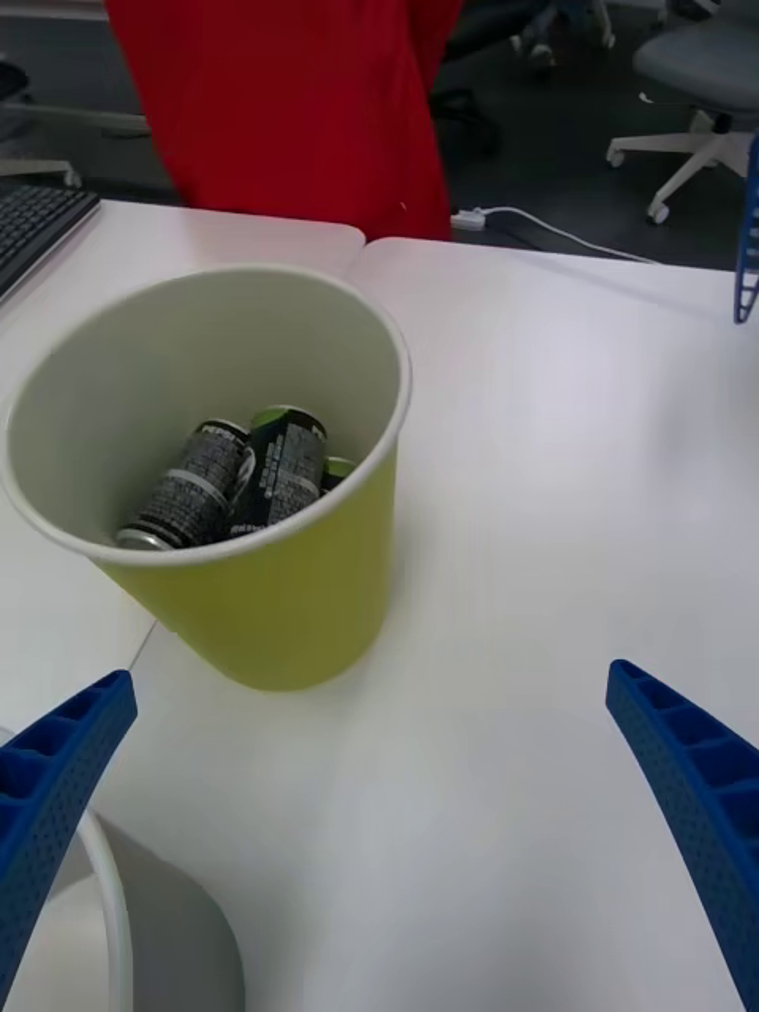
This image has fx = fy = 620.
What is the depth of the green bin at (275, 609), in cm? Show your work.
Physical span ≈ 19.9 cm
Edges: (133, 595), (361, 299)
Apparent span = √((361 − 133)² + (595 − 299)²) = 374 px
Distance from the camera = focal length × physical span / apparent span = 620 × 19.9 / 374 = 33.0 cm
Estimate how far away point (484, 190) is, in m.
2.326
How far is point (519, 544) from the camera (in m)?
0.506
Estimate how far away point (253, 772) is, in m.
0.420
